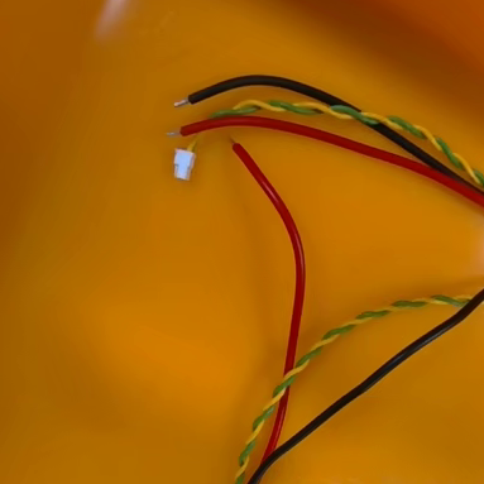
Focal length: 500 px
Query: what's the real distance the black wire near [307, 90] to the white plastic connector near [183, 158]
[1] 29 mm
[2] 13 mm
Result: 1
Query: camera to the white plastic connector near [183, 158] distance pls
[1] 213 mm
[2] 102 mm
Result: 2
